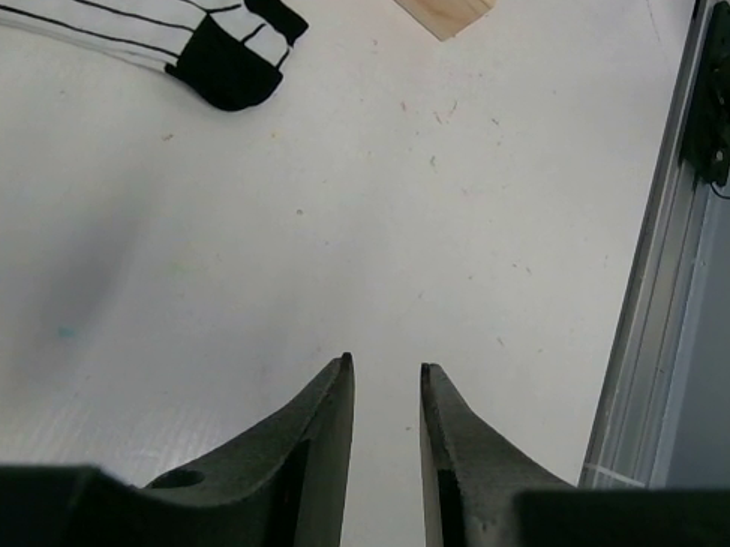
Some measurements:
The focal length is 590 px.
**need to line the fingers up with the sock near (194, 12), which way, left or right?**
left

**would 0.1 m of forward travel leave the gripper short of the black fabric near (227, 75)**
yes

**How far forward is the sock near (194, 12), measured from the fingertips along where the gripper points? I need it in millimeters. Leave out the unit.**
213

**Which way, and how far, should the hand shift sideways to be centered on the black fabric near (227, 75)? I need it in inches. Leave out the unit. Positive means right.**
-3.5

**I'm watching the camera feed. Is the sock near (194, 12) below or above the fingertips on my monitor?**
above

